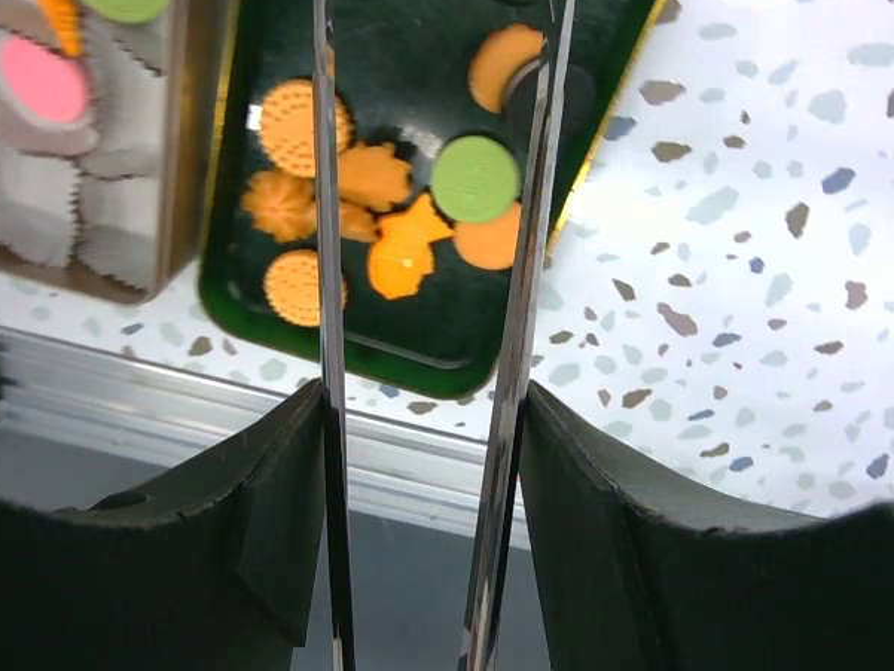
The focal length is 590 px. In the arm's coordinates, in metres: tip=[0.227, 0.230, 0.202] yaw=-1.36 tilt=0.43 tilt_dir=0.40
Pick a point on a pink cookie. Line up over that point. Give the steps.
Pink cookie: pixel (46, 82)
Where the gripper would land: (456, 210)
Error right in the picture ≈ -0.211 m
Error up in the picture ≈ 0.062 m
Picture right, in the arm's axes = (cos(yaw), sin(yaw)) = (cos(-1.36), sin(-1.36)) = (0.209, -0.978)
Picture up, in the arm's axes = (-sin(yaw), cos(yaw)) = (0.978, 0.209)
Move = error right * picture right + error up * picture up = -0.211 * (0.209, -0.978) + 0.062 * (0.978, 0.209) = (0.017, 0.219) m
Goal = tip + move = (0.227, 0.230) + (0.017, 0.219) = (0.244, 0.449) m
Length of the move = sqrt(0.017^2 + 0.219^2) = 0.220 m
Already lined up (within 0.02 m)? 0.220 >= 0.02, so no
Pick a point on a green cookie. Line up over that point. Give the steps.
Green cookie: pixel (475, 173)
Where the gripper would land: (456, 210)
Error right in the picture ≈ 0.008 m
Error up in the picture ≈ 0.019 m
Picture right, in the arm's axes = (cos(yaw), sin(yaw)) = (cos(-1.36), sin(-1.36)) = (0.209, -0.978)
Picture up, in the arm's axes = (-sin(yaw), cos(yaw)) = (0.978, 0.209)
Move = error right * picture right + error up * picture up = 0.008 * (0.209, -0.978) + 0.019 * (0.978, 0.209) = (0.020, -0.004) m
Goal = tip + move = (0.227, 0.230) + (0.020, -0.004) = (0.247, 0.226) m
Length of the move = sqrt(0.020^2 + (-0.004)^2) = 0.02040 m
Already lined up (within 0.02 m)? 0.02040 >= 0.02, so no
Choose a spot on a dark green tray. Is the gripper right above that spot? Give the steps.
Dark green tray: pixel (415, 17)
Where the gripper would land: (456, 210)
Error right in the picture ≈ -0.023 m
Error up in the picture ≈ 0.091 m
Picture right, in the arm's axes = (cos(yaw), sin(yaw)) = (cos(-1.36), sin(-1.36)) = (0.209, -0.978)
Picture up, in the arm's axes = (-sin(yaw), cos(yaw)) = (0.978, 0.209)
Move = error right * picture right + error up * picture up = -0.023 * (0.209, -0.978) + 0.091 * (0.978, 0.209) = (0.084, 0.042) m
Goal = tip + move = (0.227, 0.230) + (0.084, 0.042) = (0.311, 0.272) m
Length of the move = sqrt(0.084^2 + 0.042^2) = 0.094 m
Lined up (within 0.02 m)? 0.094 >= 0.02, so no
